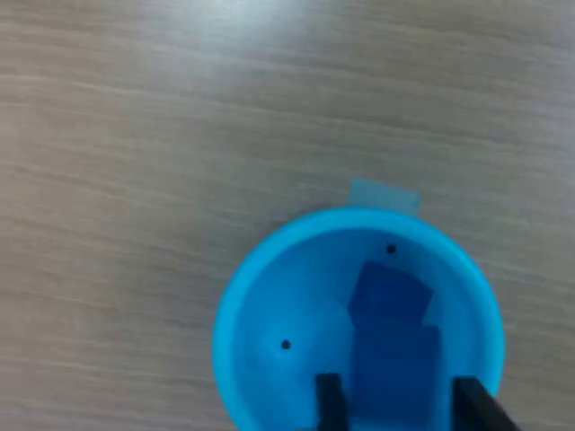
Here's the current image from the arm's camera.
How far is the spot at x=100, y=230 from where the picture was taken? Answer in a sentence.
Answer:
The spot at x=100, y=230 sits about 257 millimetres away.
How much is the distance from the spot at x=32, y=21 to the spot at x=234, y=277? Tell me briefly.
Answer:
153 millimetres
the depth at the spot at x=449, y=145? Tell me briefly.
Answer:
Maybe 253 millimetres.
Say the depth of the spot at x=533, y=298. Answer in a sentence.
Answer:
The camera is 263 millimetres from the spot at x=533, y=298.
